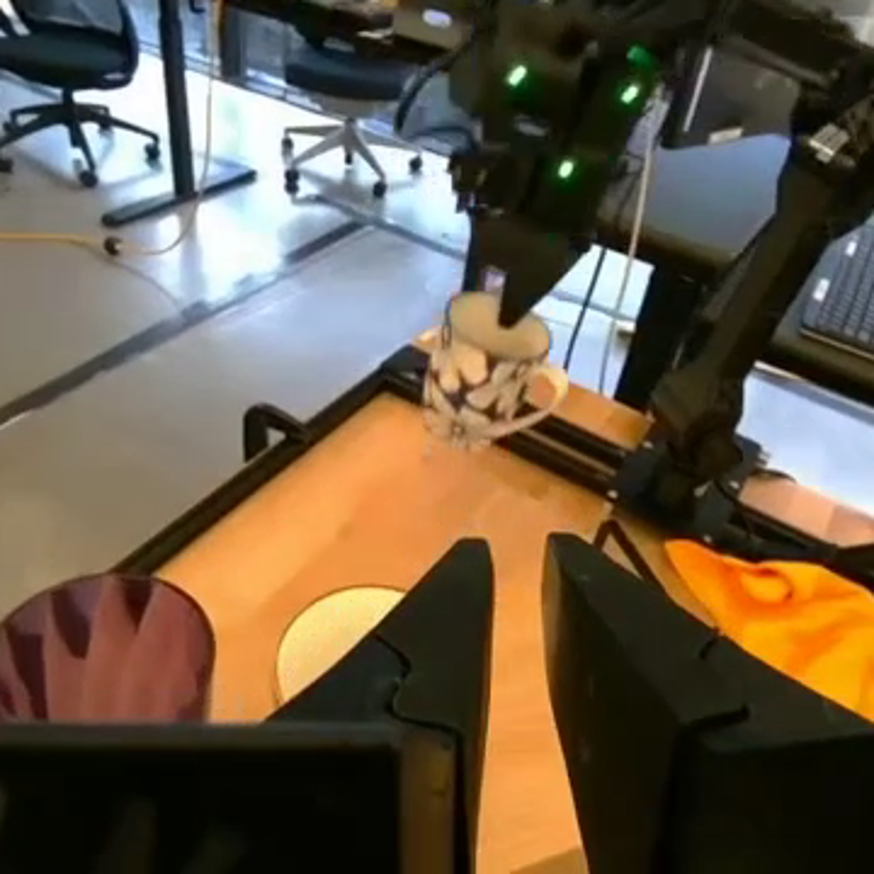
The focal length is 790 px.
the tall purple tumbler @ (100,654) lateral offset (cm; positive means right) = -15.9
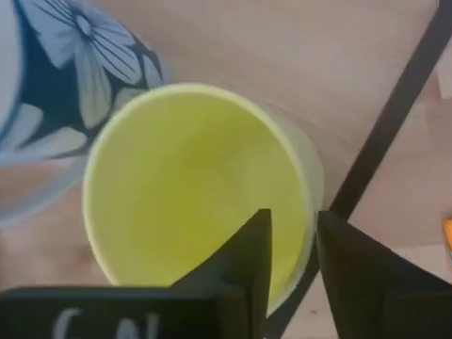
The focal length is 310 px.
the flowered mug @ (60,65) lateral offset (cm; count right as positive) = -8.6
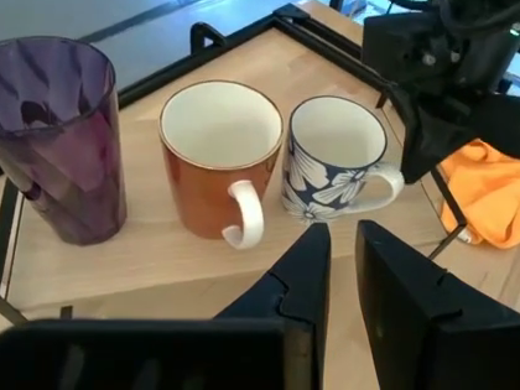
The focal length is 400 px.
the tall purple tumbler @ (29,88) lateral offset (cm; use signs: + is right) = -19.4
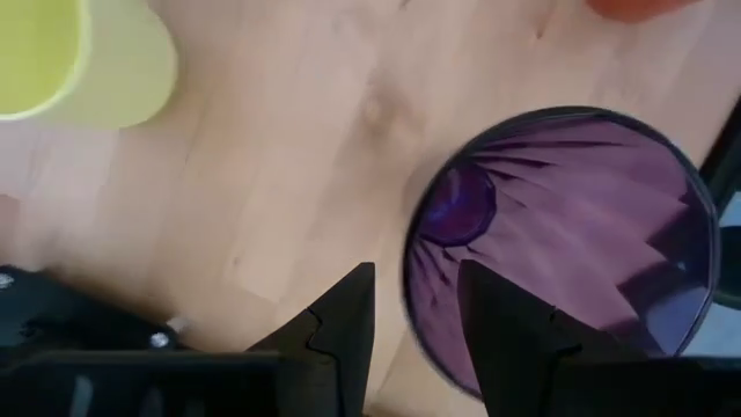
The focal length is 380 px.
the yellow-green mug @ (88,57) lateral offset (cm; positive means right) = -12.6
